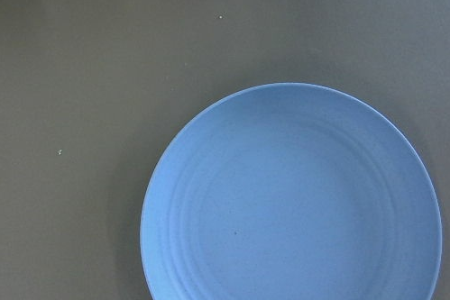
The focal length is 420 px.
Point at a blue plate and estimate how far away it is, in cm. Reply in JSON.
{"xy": [291, 211], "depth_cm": 33.5}
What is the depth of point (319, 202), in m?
0.336
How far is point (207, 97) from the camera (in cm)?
34.5
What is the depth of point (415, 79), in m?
0.351
